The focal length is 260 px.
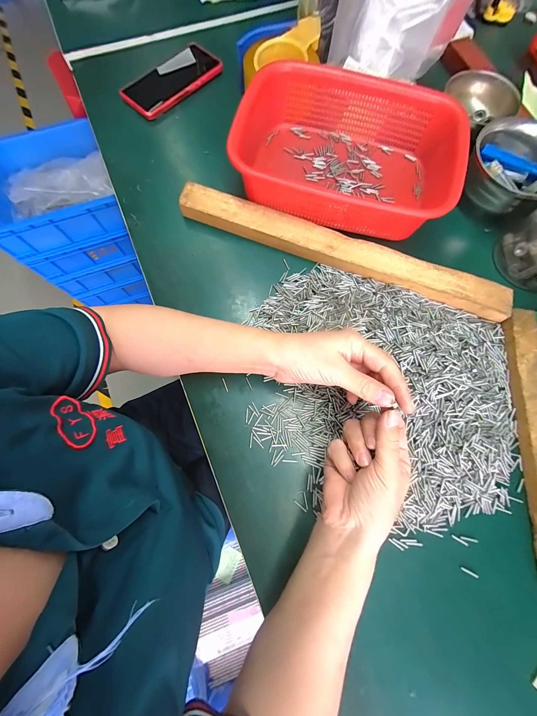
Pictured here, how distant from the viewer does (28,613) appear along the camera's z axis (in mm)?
138

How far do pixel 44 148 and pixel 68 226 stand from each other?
27.7 cm

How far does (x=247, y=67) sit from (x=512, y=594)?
786 mm

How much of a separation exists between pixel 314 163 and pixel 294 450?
408mm

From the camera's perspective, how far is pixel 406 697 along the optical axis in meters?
0.247

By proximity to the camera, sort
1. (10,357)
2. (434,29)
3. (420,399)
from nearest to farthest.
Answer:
1. (10,357)
2. (420,399)
3. (434,29)

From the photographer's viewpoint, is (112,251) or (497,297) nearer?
(497,297)

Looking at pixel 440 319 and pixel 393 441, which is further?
pixel 440 319

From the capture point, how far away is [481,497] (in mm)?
288

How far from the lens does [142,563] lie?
194 millimetres

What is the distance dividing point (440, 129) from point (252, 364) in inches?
16.15

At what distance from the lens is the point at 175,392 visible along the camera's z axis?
1.500 ft

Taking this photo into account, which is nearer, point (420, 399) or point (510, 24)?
point (420, 399)

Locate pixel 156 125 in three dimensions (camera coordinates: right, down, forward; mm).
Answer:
(-180, -374, 426)

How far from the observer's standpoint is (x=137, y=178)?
39.8 cm

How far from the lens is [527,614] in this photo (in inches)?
10.51

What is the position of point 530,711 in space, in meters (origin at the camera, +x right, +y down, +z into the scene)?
(0.241, 0.326, 0.244)

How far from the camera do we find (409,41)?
0.382 meters

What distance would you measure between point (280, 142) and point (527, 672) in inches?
27.25

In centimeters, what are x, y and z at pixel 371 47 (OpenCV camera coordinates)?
(15.3, -45.8, 39.1)

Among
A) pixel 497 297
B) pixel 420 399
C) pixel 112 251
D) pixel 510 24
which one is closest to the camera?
pixel 420 399

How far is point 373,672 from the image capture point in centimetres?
25.8

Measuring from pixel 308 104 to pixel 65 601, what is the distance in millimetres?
585
